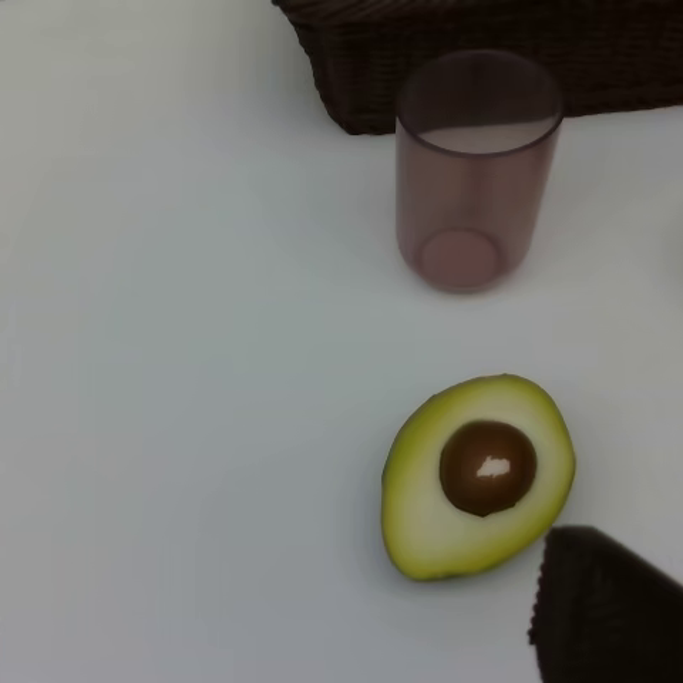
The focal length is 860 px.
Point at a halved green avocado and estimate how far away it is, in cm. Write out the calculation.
Location: (478, 478)
Edges: (382, 522), (566, 430)
Apparent size = sqrt((566 - 382)^2 + (522 - 430)^2) = 206 px
Actual size: about 7.2 cm
Depth = focal length * actual size / apparent size = 860 * 7.2 / 206 = 30.1 cm
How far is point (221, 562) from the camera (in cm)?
32.8
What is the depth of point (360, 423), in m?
0.355
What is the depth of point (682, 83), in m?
0.414
